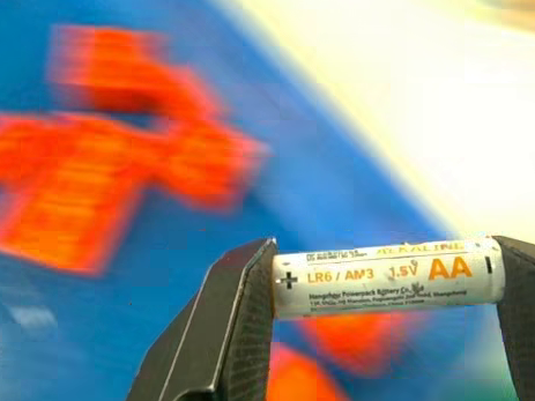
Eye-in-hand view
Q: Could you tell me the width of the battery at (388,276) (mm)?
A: 13 millimetres
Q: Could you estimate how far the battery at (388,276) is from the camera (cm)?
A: 9.2 centimetres
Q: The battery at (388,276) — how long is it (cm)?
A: 4.6 centimetres
